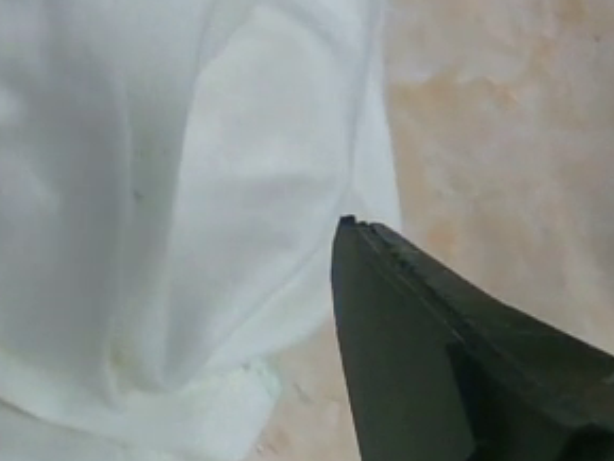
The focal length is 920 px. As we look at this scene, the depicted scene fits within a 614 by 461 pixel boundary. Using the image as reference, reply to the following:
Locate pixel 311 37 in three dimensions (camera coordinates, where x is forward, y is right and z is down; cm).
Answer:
(25.6, 0.0, -5.4)

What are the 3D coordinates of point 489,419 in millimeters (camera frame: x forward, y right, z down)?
(92, 16, 17)

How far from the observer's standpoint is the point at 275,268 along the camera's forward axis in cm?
23.9

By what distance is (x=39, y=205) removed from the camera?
17.4cm

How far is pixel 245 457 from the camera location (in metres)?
0.28

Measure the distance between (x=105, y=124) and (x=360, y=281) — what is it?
55 millimetres

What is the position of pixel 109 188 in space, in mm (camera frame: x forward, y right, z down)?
(169, -37, -8)

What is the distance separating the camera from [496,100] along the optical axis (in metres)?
0.34

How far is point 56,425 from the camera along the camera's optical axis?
0.22 meters

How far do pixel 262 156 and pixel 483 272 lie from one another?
0.350 feet

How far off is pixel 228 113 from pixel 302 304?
0.186 feet

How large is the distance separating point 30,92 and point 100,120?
1.4 centimetres

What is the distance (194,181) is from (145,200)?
0.07m

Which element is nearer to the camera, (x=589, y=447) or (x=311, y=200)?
(x=589, y=447)

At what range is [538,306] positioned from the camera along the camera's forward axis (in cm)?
33.4

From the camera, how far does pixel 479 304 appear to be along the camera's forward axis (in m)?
0.12

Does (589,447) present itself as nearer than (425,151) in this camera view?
Yes

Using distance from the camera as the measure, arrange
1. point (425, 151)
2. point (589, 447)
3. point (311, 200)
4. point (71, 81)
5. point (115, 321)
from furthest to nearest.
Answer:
point (425, 151)
point (311, 200)
point (115, 321)
point (71, 81)
point (589, 447)

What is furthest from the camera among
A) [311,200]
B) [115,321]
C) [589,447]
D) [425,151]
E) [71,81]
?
[425,151]

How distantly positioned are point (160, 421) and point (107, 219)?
0.08 meters

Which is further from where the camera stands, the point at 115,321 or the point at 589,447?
the point at 115,321

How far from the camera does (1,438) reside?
0.21 meters

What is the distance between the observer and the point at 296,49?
253 mm
